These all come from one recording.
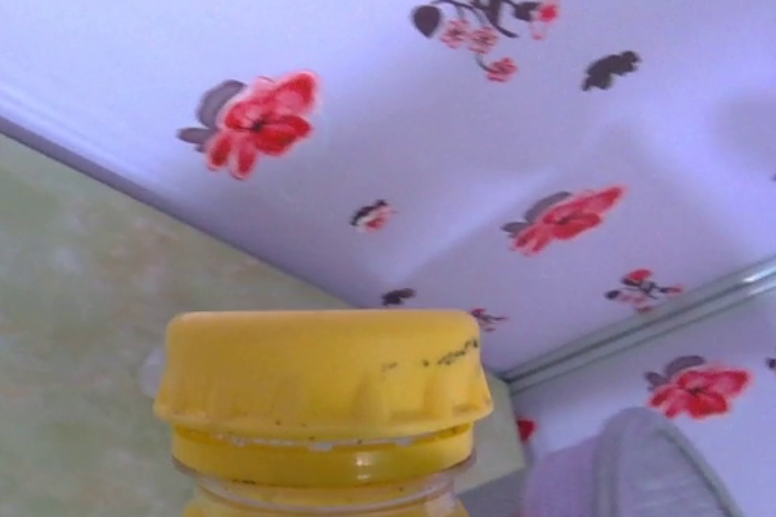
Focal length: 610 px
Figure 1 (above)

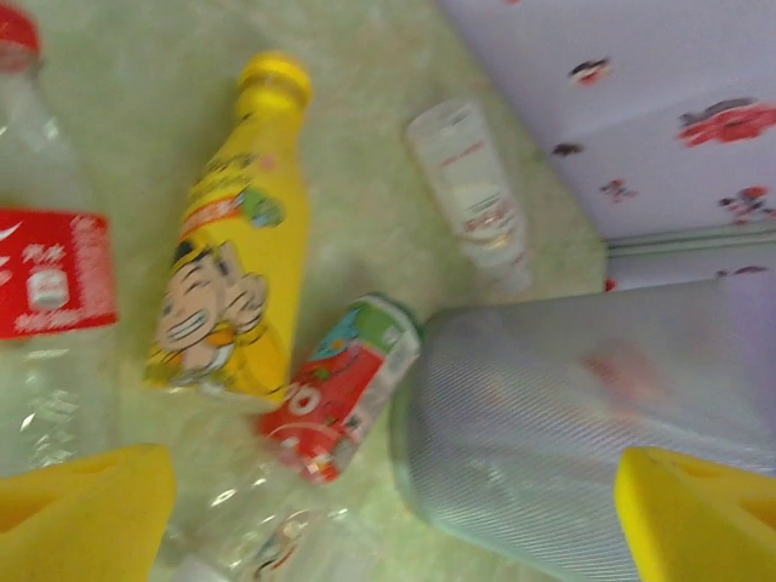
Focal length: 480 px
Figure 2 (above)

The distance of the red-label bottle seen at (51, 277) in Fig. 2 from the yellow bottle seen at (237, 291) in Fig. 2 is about 2.8 inches.
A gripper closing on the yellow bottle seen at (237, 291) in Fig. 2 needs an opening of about 2.4 inches.
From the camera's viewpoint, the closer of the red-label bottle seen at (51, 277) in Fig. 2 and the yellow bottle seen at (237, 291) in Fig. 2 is the red-label bottle.
